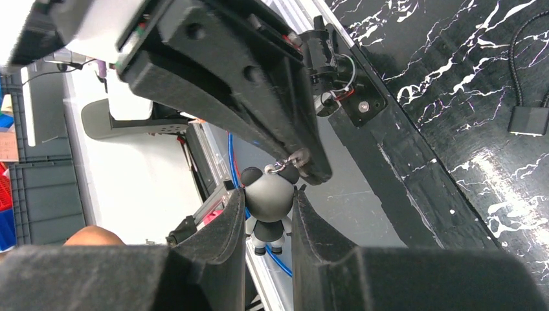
**Question:** Relative to the camera, is the point at (223,290) nearer than the grey panda charm at (268,204)? Return a boolean.
**Answer:** True

**Question:** which of the point at (427,241) and the point at (334,241) does the camera see from farther away
**Answer:** point at (427,241)

**Question:** Say whether the point at (193,142) is located less than 400 cm from the camera that shot this. Return a boolean.
**Answer:** True

